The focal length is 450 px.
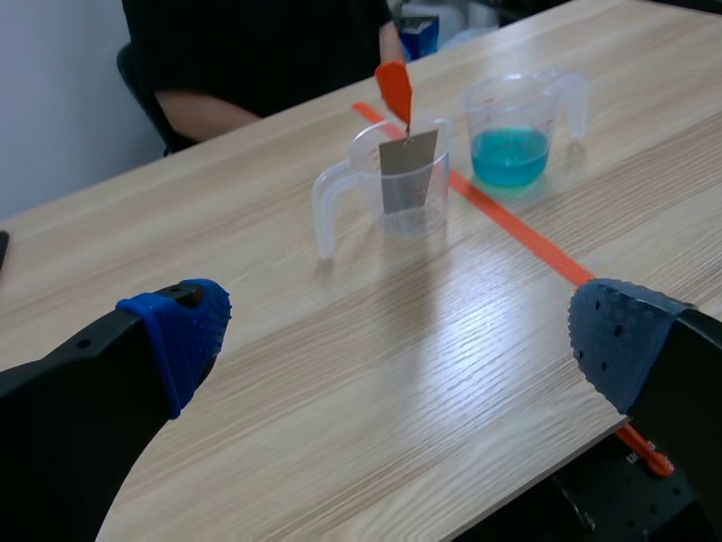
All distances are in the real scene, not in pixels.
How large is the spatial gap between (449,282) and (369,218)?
0.121 m

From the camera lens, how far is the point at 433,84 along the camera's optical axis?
636 mm

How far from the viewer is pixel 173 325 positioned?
3.49 inches

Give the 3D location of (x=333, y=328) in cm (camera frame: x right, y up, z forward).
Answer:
(-2.6, -3.9, 36.9)

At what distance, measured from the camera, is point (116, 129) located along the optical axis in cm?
88.3

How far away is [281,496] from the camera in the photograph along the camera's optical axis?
283 mm

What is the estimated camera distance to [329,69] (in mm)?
766

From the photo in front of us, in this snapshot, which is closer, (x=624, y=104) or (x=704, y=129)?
(x=704, y=129)

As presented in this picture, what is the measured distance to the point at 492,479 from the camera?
0.883ft

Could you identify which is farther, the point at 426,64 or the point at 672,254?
the point at 426,64

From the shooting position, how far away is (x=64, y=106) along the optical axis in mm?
776

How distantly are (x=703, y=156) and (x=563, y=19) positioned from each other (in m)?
0.406

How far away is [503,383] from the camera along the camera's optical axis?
1.019ft

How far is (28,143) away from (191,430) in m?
0.667

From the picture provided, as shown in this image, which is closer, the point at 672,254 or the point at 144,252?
the point at 672,254

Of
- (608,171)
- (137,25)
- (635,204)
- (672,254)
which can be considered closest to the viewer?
(672,254)

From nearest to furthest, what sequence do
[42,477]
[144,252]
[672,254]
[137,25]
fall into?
[42,477]
[672,254]
[144,252]
[137,25]

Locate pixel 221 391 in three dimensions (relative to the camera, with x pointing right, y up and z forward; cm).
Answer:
(-11.1, -8.6, 34.5)

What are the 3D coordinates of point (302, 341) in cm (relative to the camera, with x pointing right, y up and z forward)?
(-5.0, -5.0, 36.5)

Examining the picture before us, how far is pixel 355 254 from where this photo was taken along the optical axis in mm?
425

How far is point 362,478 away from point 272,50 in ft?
2.146

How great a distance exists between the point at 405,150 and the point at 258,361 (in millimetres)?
223

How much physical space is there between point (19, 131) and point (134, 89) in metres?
0.193
